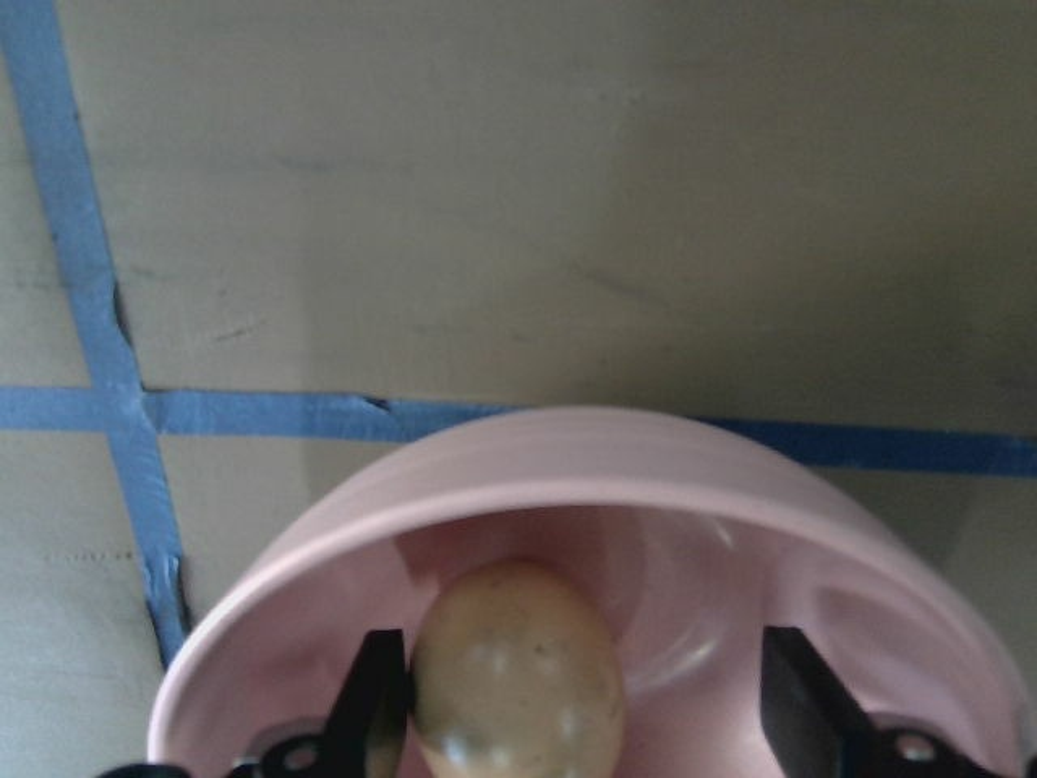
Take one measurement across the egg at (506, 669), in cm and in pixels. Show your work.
Actual size ≈ 3.8 cm
Endpoints: (412, 669), (619, 669)
Size in the image = 619 - 412 = 207 px
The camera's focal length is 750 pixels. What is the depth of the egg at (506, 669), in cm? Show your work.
Depth = focal length * actual size / size in the image = 750 * 3.8 / 207 = 13.8 cm
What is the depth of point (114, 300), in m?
0.136
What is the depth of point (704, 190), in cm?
12.4
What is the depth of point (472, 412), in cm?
14.3
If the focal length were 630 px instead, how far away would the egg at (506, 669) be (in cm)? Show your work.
Depth = focal length * actual size / size in the image = 630 * 3.8 / 207 = 11.6 cm
